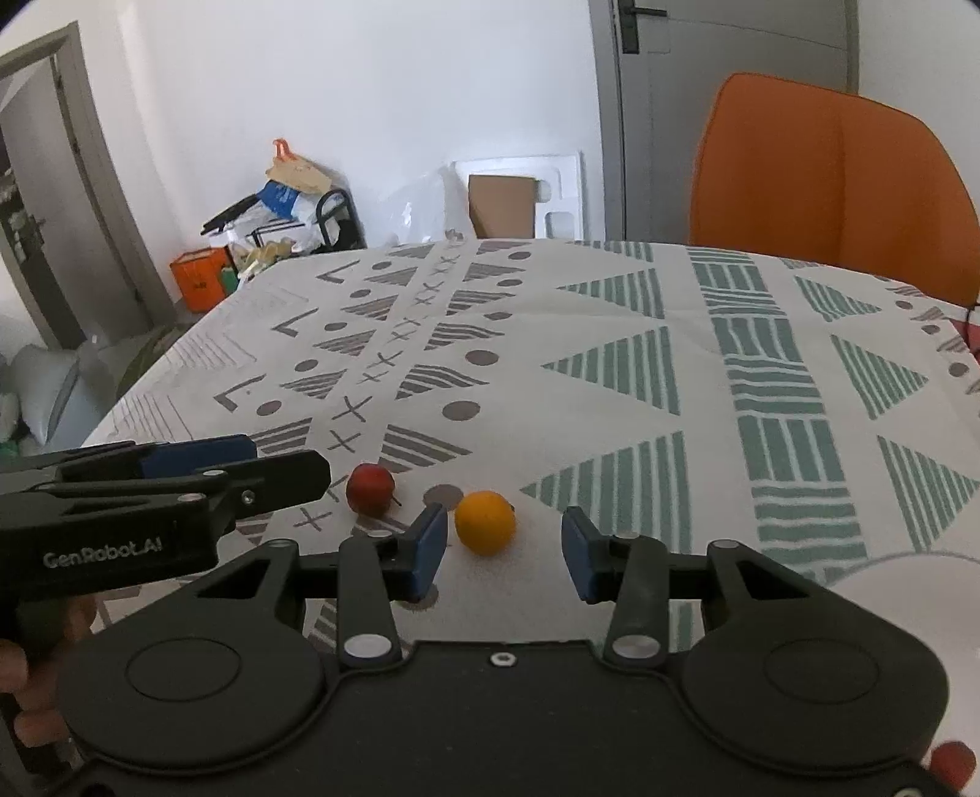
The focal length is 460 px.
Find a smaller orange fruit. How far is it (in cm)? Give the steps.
Pixel: (484, 515)
Endpoints: (485, 491), (485, 555)
Span in the image = 555 - 491 = 64 px
True span ≈ 2.6 cm
Depth = focal length × true span / span in the image = 460 × 2.6 / 64 = 18.7 cm
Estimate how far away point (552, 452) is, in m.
0.21
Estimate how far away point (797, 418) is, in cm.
20.2
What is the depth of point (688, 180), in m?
1.31
